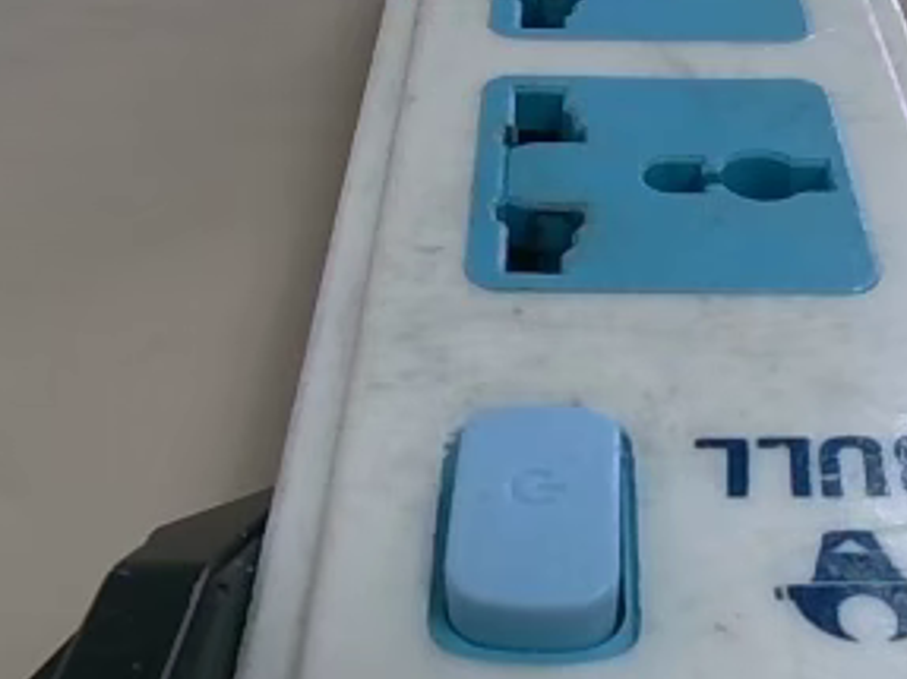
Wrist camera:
How wide does the blue switch measure in inches?
0.5 in
What's the camera depth reading for the blue switch in inches?
3.1 in
